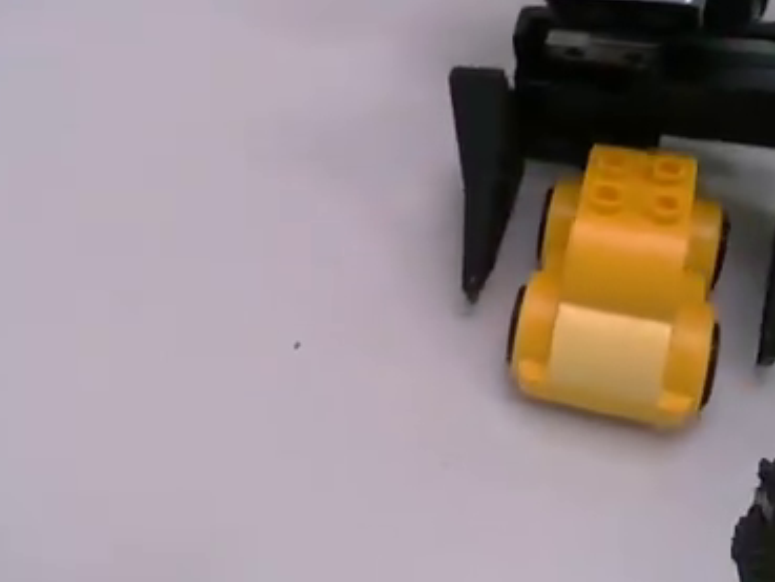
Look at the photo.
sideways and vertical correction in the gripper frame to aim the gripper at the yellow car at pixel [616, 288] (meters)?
right 0.083 and down 0.047
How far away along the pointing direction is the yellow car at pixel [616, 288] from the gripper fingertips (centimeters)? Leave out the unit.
13.6
